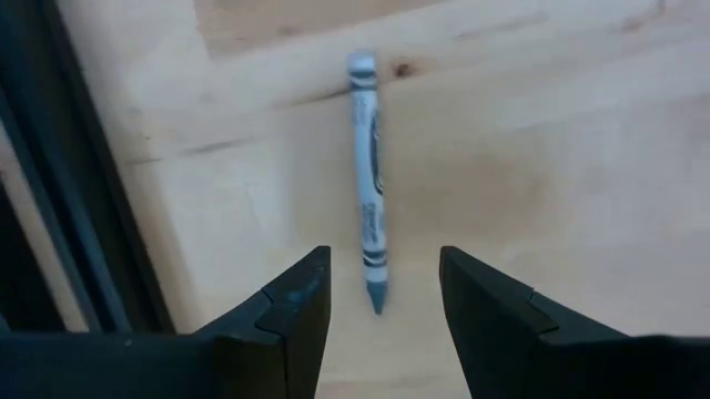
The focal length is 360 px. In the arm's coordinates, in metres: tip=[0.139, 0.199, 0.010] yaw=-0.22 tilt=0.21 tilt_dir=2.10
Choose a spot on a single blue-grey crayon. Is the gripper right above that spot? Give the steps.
Single blue-grey crayon: at (368, 177)
Where the gripper would land: (393, 245)
Offset right in the picture ≈ -0.008 m
Offset up in the picture ≈ 0.025 m
Picture right, in the arm's axes = (cos(yaw), sin(yaw)) = (cos(-0.22), sin(-0.22)) = (0.976, -0.218)
Picture up, in the arm's axes = (-sin(yaw), cos(yaw)) = (0.218, 0.976)
Move = offset right × picture right + offset up × picture up = -0.008 × (0.976, -0.218) + 0.025 × (0.218, 0.976) = (-0.002, 0.026) m
Target = tip + move = (0.139, 0.199) + (-0.002, 0.026) = (0.137, 0.225) m
Length of the move = √((-0.002)² + 0.026²) = 0.026 m
Lined up (within 0.02 m)? 0.026 ≥ 0.02, so no
